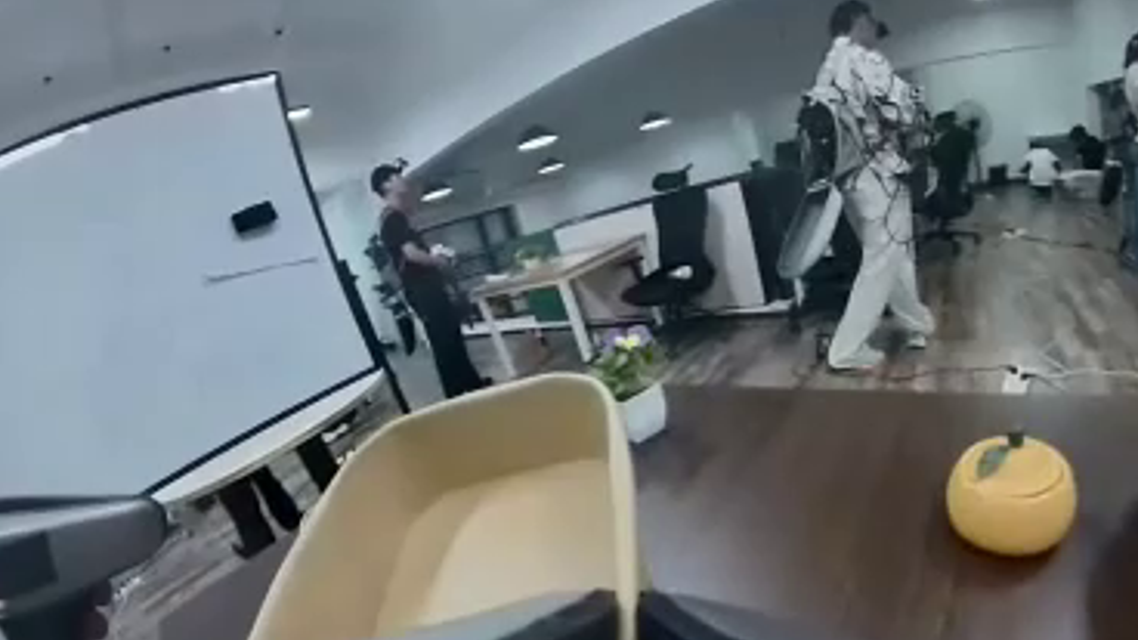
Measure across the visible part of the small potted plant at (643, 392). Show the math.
Physical size ≈ 13.9 cm
Edges: (613, 337), (664, 429)
Size in pixels = sqrt((664 - 613)^2 + (429 - 337)^2) = 105 px
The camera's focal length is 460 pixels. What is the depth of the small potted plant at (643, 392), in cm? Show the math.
Distance from the camera = focal length * physical size / size in pixels = 460 * 13.9 / 105 = 60.9 cm
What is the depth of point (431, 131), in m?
4.206
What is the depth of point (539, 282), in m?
2.847
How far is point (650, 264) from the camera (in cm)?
347.7
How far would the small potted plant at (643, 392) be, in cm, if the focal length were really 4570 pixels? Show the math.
Distance from the camera = focal length * physical size / size in pixels = 4570 * 13.9 / 105 = 605.0 cm
